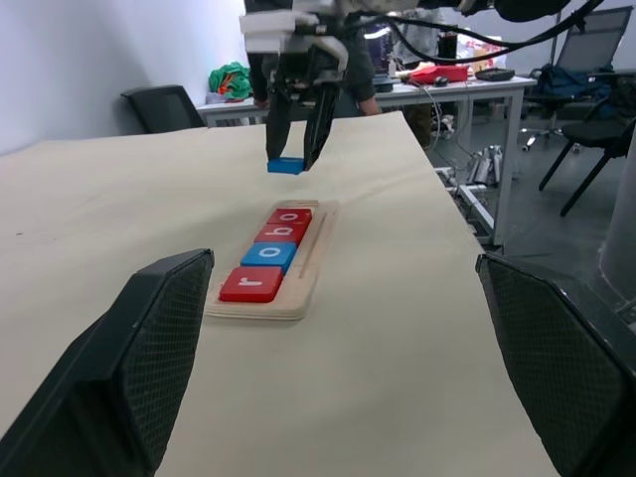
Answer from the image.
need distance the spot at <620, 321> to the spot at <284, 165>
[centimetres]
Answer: roughly 30.5 cm
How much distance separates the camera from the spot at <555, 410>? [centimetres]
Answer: Maybe 7.0 cm.
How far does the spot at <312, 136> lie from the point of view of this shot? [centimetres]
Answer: It's 32.5 cm away.
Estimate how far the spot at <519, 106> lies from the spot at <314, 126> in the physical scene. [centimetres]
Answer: Straight line: 134.2 cm.
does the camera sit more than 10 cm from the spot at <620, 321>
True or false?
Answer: false
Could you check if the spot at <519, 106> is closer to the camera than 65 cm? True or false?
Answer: false
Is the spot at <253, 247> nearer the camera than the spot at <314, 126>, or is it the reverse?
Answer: The spot at <253, 247>, it seems.
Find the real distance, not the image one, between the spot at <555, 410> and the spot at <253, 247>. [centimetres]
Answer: About 20.5 cm.
